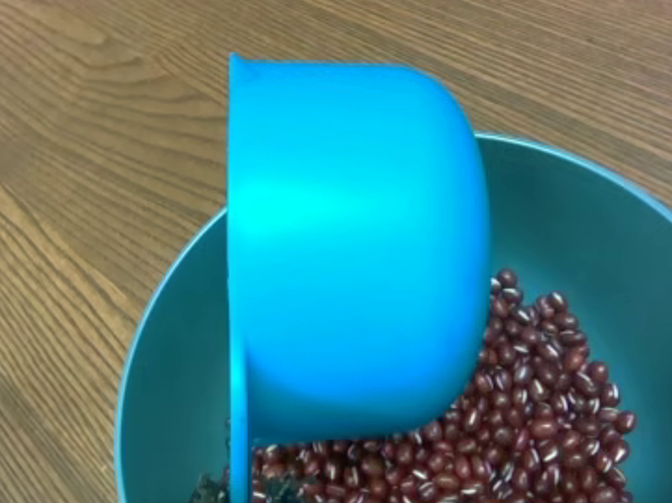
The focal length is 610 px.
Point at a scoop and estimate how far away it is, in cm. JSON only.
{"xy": [360, 207], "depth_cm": 9.9}
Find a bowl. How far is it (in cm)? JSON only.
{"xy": [594, 243], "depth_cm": 18.1}
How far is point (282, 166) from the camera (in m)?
0.099
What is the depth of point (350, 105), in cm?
10.6
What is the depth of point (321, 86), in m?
0.109
